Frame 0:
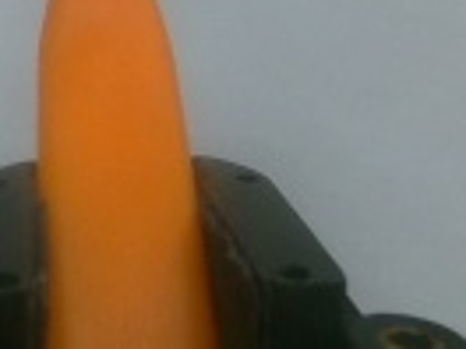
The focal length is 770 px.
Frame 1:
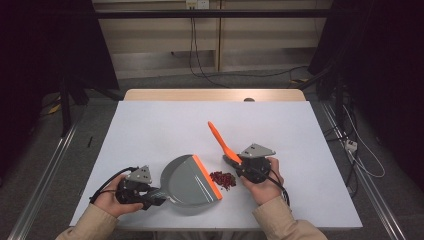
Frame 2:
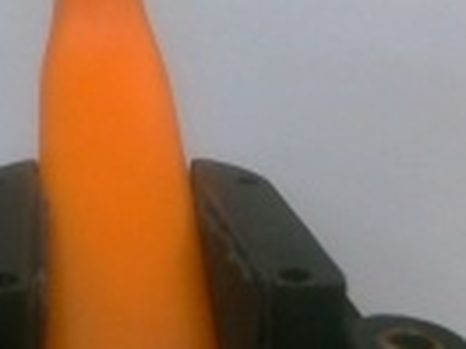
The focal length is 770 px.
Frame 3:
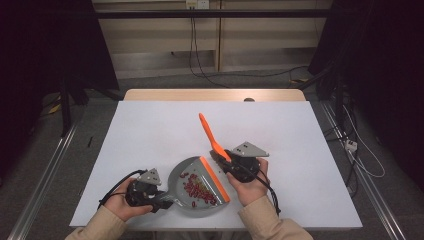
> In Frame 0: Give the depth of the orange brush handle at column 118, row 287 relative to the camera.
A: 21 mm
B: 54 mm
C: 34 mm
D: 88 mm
D: 88 mm
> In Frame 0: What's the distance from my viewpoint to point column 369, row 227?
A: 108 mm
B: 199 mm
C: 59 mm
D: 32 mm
B: 199 mm
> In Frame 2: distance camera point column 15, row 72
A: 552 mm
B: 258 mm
B: 258 mm
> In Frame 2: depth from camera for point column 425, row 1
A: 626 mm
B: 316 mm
B: 316 mm
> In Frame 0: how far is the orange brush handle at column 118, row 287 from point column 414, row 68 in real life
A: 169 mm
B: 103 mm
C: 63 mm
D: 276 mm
A: 169 mm
